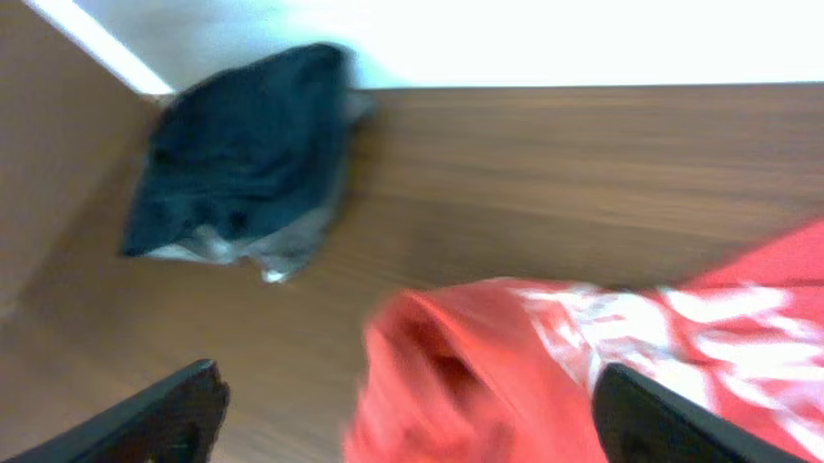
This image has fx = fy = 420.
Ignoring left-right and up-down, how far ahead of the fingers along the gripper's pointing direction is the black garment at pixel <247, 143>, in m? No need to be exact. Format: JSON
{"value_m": 0.39}
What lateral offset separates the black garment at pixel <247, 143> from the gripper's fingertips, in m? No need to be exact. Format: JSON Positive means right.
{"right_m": -0.18}
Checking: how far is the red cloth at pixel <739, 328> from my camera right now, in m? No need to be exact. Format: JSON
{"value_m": 0.25}
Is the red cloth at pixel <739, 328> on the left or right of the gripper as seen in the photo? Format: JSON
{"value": "right"}
